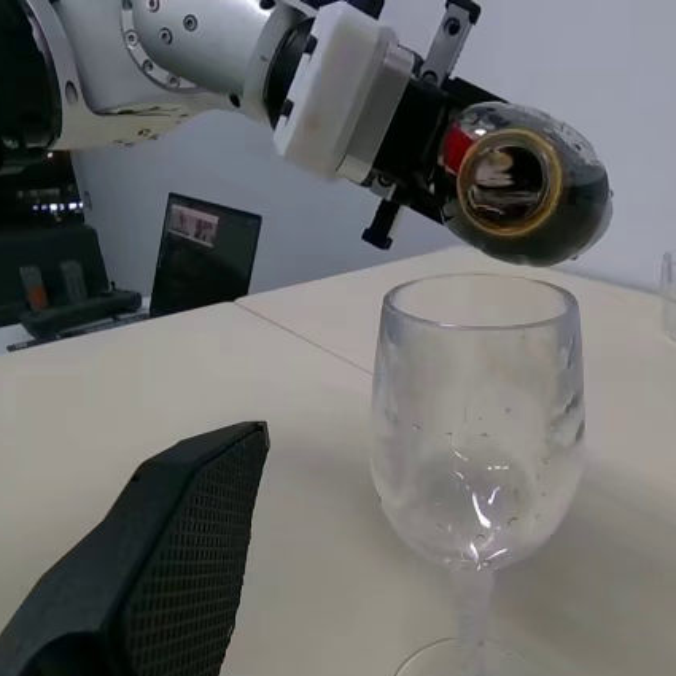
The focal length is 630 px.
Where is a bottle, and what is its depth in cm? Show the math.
Position in the image: (527, 194)
Edge pixels: (444, 183), (608, 183)
Size in pixels = 608 − 444 = 164 px
Actual size ≈ 5.6 cm
Distance from the camera = focal length × actual size / size in pixels = 630 × 5.6 / 164 = 21.5 cm
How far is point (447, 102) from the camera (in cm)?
22.4
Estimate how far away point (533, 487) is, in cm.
19.5
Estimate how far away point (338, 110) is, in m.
0.205
